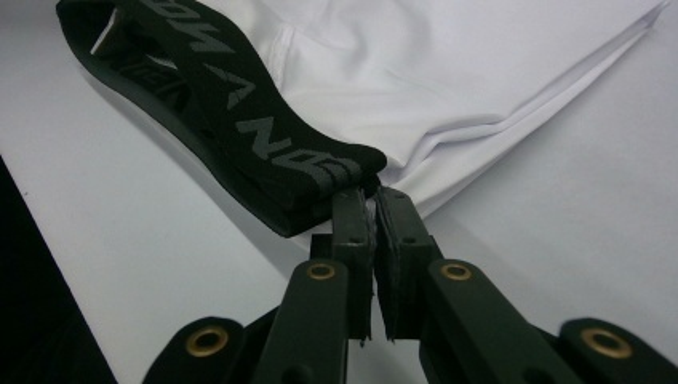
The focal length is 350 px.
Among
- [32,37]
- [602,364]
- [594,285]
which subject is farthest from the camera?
[32,37]

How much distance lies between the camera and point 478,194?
0.423ft

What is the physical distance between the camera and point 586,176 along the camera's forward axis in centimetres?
13.1

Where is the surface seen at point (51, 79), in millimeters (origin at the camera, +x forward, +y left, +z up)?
(172, 143, 56)

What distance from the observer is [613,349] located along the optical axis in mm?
52

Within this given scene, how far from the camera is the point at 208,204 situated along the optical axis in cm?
13.2

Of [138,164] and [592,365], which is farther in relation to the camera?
[138,164]

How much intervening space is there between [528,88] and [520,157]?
3.6 cm

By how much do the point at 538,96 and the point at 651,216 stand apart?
6.2 centimetres

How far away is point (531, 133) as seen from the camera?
0.141m

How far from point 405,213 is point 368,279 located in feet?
0.065

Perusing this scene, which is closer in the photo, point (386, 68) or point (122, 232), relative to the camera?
point (122, 232)

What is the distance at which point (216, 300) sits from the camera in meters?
0.114

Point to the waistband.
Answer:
[240, 103]

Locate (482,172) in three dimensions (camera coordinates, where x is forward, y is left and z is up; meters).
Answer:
(0.136, -0.056, 0.008)

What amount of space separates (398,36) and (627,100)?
104 millimetres

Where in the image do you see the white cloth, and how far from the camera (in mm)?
(416, 64), 164 mm

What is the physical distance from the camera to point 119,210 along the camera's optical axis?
133mm

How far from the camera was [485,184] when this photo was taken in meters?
0.131
